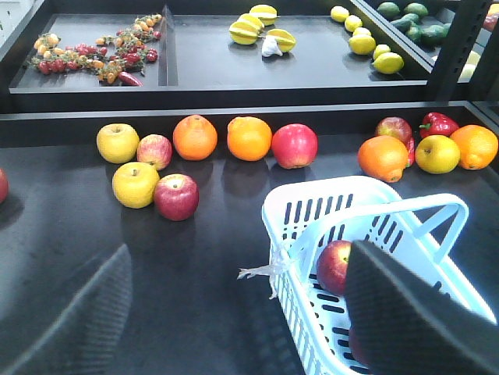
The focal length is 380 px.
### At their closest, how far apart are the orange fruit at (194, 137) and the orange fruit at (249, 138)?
0.8 inches.

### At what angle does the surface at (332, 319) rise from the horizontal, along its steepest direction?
2°.

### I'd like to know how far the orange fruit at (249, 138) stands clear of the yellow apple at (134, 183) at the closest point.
6.5 inches.

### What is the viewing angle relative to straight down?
47°.

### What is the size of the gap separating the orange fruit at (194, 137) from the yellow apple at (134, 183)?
3.7 inches.

